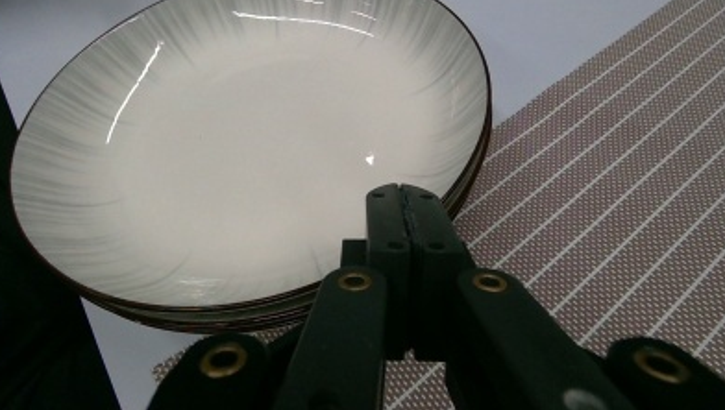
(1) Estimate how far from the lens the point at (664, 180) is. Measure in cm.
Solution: Roughly 17.0cm
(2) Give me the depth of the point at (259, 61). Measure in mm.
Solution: Roughly 219mm
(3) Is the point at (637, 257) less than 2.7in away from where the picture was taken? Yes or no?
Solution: No
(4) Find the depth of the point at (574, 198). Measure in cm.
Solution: Roughly 16.9cm
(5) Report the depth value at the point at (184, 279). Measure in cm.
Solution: Roughly 14.9cm
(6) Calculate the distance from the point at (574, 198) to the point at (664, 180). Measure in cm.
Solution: Roughly 4.0cm
